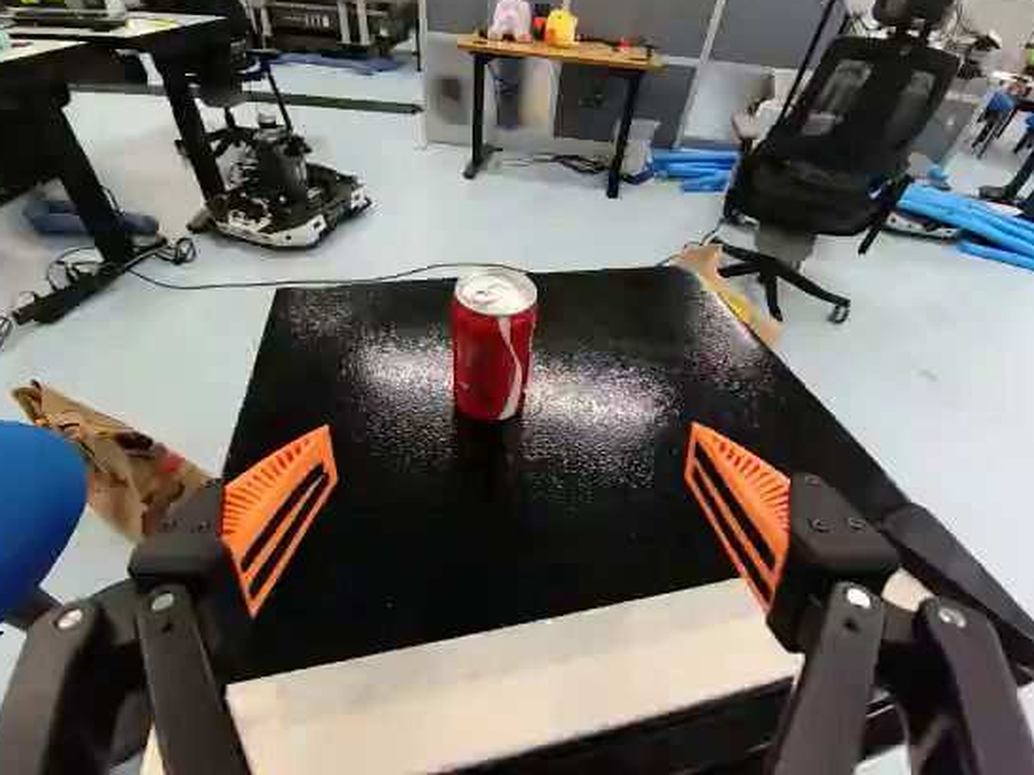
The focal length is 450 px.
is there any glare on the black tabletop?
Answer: yes, bright light is reflecting off its shiny surface in patches.
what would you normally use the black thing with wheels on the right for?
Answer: sitting at a desk
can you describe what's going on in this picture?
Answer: a gripper with orange fingers is open over a black tabletop with a red can standing on it. behind it is a workspace with a pale floor, desks, a black office chair and some blue tube-like things on the floor.
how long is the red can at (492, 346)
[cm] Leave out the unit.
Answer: 11.7
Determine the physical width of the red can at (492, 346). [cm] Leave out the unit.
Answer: 5.6
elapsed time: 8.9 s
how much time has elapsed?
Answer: 8.9 seconds
